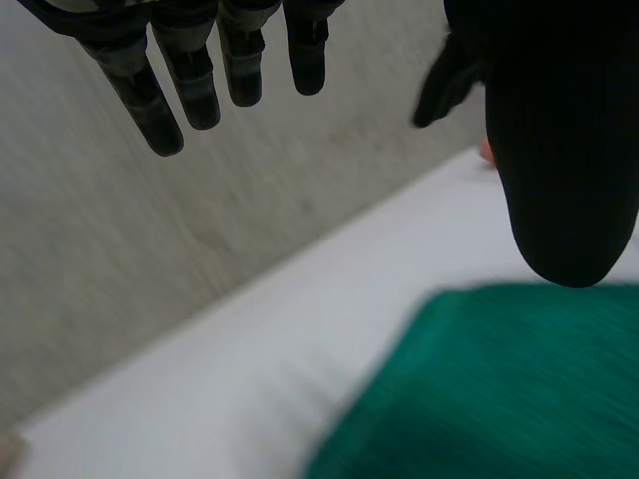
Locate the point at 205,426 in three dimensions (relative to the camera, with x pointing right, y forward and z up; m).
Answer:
(-0.100, 0.339, -0.160)

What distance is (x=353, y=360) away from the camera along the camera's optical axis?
12.95 inches

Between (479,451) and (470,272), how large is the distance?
0.193m

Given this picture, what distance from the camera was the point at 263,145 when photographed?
2.257ft

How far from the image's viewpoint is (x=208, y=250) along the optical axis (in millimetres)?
655

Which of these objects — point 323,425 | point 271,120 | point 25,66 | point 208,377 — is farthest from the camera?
point 271,120

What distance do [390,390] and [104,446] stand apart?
1.015ft

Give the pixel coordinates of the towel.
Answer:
(498,388)

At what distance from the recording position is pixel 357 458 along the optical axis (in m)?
0.235

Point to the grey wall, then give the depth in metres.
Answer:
[119,229], 0.593 metres

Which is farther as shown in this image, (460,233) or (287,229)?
(287,229)

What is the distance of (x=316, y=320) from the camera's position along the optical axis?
429mm

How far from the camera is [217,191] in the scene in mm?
656

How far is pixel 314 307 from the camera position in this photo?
0.463 meters

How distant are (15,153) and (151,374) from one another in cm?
35.5

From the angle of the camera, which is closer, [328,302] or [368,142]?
[328,302]

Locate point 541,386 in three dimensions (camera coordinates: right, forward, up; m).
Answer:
(0.127, 0.224, -0.083)

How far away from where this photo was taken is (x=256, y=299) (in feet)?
1.950

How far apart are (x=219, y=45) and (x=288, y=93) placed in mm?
137
